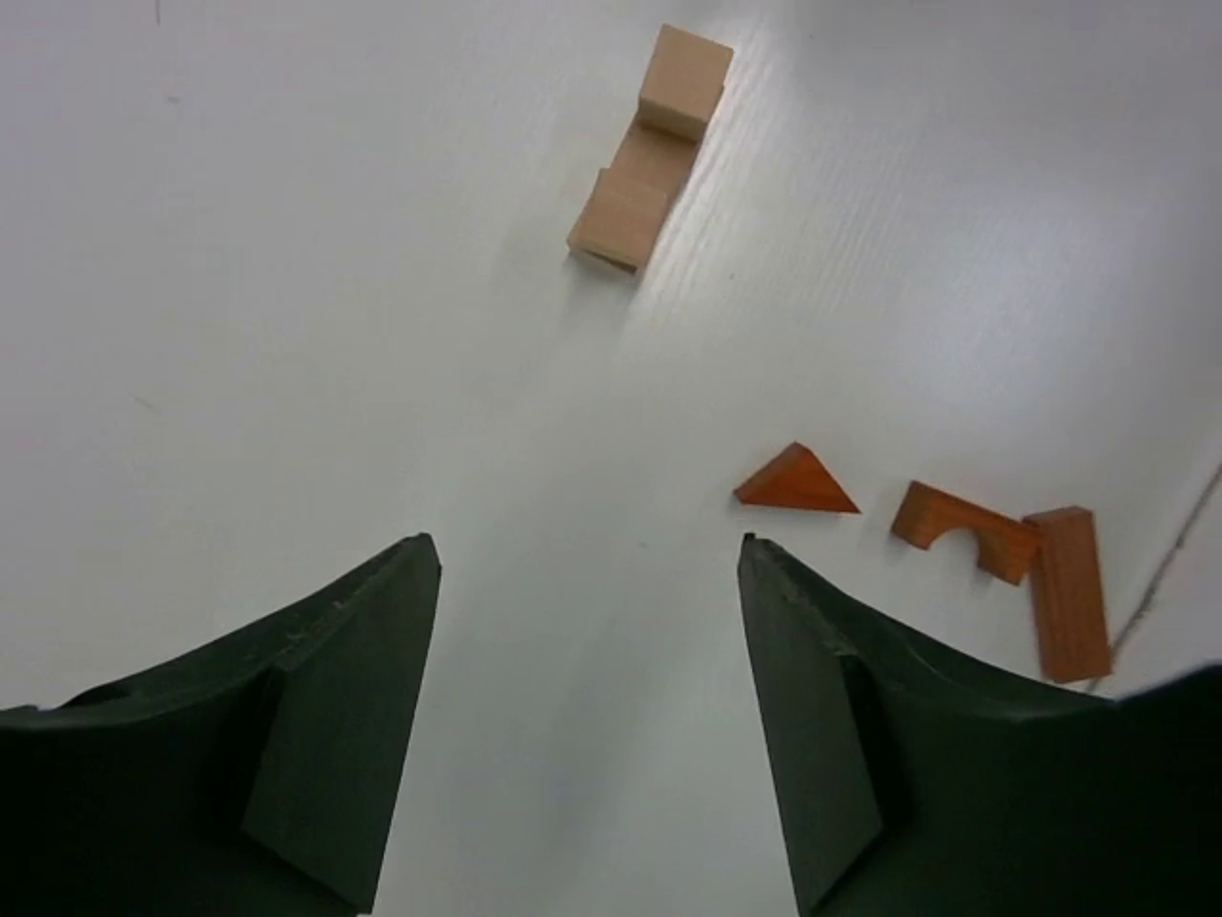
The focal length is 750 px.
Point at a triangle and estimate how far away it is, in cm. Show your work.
Location: (799, 482)
Opposite edges: (795, 509), (801, 444)
Span in the image = sqrt((801 - 795)^2 + (509 - 444)^2) = 65 px
Real span ≈ 3.1 cm
Distance from the camera = focal length * real span / span in the image = 750 * 3.1 / 65 = 35.8 cm
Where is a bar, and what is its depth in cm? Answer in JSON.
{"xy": [1066, 593], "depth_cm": 37.8}
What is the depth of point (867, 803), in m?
0.073
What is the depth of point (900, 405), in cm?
37.9
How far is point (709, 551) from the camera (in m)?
0.392
